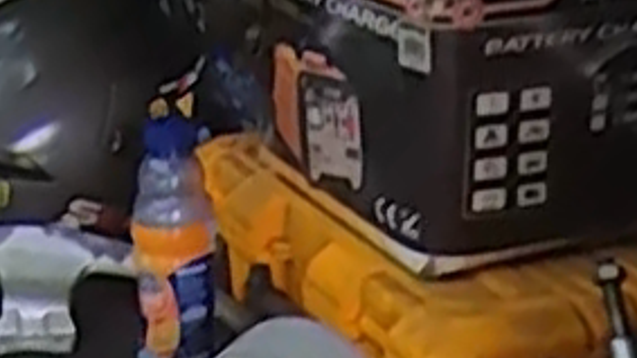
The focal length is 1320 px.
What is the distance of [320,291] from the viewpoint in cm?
101.6

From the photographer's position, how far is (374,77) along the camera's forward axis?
3.219ft

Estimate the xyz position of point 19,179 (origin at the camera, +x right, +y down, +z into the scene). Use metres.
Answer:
(-0.279, 0.001, 1.216)

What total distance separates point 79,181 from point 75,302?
13.3cm

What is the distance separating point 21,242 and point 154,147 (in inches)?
9.59

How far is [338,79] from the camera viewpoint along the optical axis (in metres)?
1.032

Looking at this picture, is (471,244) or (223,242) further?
(223,242)

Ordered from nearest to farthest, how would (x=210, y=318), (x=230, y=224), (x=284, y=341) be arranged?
1. (x=284, y=341)
2. (x=210, y=318)
3. (x=230, y=224)

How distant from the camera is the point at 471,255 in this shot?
3.192ft

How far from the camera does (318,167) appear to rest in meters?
1.075

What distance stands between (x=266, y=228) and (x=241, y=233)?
3.2 centimetres

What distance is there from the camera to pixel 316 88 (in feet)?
3.500

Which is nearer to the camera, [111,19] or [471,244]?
[471,244]

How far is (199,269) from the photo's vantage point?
102.9 centimetres

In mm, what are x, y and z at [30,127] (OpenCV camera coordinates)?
(-273, -48, 1238)

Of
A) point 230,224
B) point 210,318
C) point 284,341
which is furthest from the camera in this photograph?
point 230,224

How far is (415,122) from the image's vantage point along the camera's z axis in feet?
3.125

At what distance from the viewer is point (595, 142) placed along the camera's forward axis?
3.207 feet

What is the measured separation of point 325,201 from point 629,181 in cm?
23.6

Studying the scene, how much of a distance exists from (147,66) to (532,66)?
444 millimetres

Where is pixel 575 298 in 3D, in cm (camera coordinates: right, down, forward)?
(17.2, 8.0, 93.2)

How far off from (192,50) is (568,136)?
17.36 inches

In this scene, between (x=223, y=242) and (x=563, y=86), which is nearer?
(x=563, y=86)
